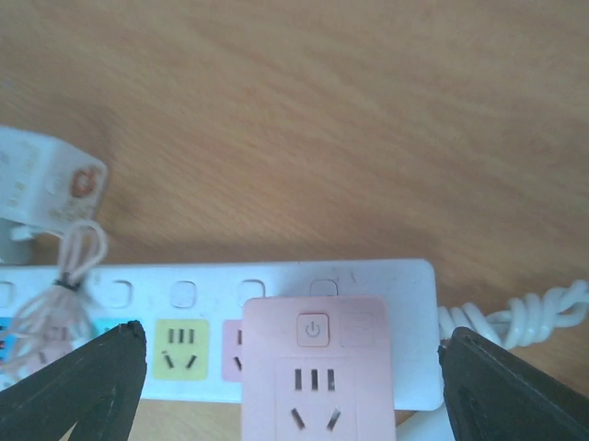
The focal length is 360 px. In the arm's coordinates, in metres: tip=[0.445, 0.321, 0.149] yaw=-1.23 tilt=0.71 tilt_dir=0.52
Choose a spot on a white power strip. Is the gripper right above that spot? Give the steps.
White power strip: at (175, 299)
Going straight down, the gripper lands at: (313, 333)
Gap right in the picture ~ -0.088 m
Gap up in the picture ~ 0.014 m
Picture right, in the arm's axes = (cos(yaw), sin(yaw)) = (cos(-1.23), sin(-1.23)) = (0.334, -0.942)
Picture up, in the arm's axes = (-sin(yaw), cos(yaw)) = (0.942, 0.334)
Move = gap right * picture right + gap up * picture up = -0.088 * (0.334, -0.942) + 0.014 * (0.942, 0.334) = (-0.016, 0.088) m
Goal = tip + move = (0.445, 0.321) + (-0.016, 0.088) = (0.429, 0.409) m
Distance to move = sqrt((-0.016)**2 + 0.088**2) = 0.089 m
Lined up (within 0.02 m)? 0.089 >= 0.02, so no
